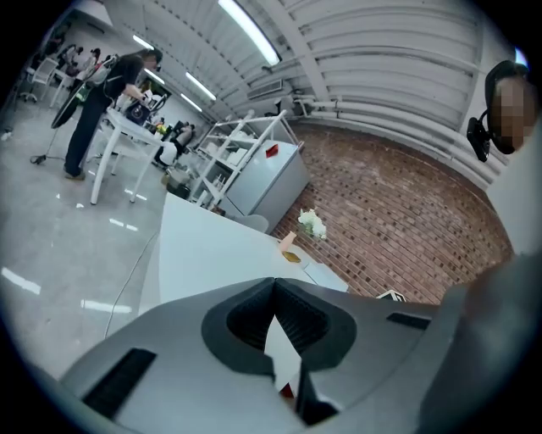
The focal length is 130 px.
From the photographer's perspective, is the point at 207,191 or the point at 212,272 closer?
the point at 212,272

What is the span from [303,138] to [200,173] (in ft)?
6.623

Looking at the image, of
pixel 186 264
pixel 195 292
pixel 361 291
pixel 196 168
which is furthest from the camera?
pixel 196 168

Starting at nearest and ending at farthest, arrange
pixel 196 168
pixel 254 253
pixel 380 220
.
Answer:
pixel 254 253
pixel 380 220
pixel 196 168

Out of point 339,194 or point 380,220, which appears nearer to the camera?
point 380,220

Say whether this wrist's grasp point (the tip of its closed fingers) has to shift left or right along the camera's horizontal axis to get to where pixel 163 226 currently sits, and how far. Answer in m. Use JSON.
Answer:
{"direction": "left", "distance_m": 0.284}

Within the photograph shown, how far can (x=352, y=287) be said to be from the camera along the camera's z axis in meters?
1.044

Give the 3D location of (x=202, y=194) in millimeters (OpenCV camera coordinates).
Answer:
(-1148, -328, 1923)

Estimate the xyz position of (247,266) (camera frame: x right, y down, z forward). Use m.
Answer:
(-0.081, 0.165, 0.387)

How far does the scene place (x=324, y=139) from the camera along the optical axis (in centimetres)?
178.3

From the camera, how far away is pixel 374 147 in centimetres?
131.8

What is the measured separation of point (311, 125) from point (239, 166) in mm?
1631

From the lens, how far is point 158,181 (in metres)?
2.035

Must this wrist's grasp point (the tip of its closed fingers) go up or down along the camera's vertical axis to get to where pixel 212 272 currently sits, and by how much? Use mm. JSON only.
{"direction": "down", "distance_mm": 79}

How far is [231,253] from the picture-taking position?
392 mm

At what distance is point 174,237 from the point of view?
0.869 ft

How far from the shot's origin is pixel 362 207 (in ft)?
4.054

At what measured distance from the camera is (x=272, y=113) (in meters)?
1.583

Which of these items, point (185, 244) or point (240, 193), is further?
point (240, 193)

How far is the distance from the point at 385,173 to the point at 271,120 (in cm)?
161.6

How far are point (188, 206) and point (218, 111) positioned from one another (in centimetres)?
611.1

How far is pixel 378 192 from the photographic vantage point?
3.851 ft

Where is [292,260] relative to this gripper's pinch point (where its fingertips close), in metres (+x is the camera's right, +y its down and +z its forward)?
(0.103, 0.212, 0.601)

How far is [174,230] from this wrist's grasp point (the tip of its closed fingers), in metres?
0.319

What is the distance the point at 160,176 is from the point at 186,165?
74.8 cm

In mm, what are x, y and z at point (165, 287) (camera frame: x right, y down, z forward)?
(-172, 117, 153)

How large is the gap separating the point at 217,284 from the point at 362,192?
5.200ft
